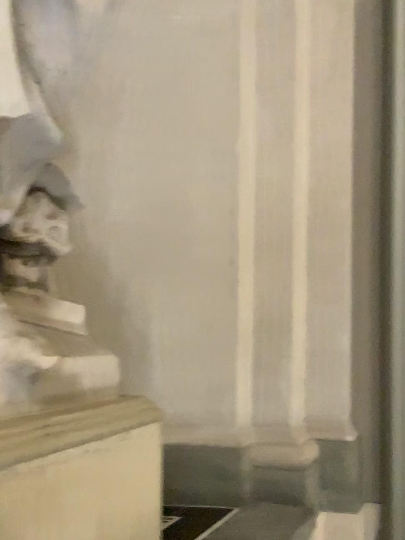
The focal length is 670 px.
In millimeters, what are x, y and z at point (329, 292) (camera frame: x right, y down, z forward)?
(569, 101, 2965)

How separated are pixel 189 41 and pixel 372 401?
1.73 m

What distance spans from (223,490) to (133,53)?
1.82 m

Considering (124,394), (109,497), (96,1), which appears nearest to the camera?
(96,1)

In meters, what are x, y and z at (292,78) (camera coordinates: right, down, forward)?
(0.39, -0.84, 2.95)

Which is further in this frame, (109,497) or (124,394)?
(124,394)

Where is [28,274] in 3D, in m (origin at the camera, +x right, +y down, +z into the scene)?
(-0.46, 0.01, 1.79)

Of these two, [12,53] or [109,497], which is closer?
[12,53]

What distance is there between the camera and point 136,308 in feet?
8.95

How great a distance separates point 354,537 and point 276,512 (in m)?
0.59

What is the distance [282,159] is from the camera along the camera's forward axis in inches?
115

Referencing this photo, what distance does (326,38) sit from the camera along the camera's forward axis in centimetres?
304

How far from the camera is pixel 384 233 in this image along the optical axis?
9.59 ft

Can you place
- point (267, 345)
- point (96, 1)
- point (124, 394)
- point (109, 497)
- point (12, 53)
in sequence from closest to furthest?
point (12, 53), point (96, 1), point (109, 497), point (124, 394), point (267, 345)

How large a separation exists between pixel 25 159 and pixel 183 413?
1450 millimetres

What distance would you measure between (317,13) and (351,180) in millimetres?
756

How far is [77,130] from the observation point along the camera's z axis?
2749 mm

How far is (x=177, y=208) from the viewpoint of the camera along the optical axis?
9.02ft

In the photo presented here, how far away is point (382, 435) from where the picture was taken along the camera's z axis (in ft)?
9.41

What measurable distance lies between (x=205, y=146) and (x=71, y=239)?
2.17 ft

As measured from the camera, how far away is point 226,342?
2664 millimetres

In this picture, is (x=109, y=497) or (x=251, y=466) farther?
(x=251, y=466)

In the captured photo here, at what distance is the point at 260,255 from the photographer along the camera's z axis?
2.85 m
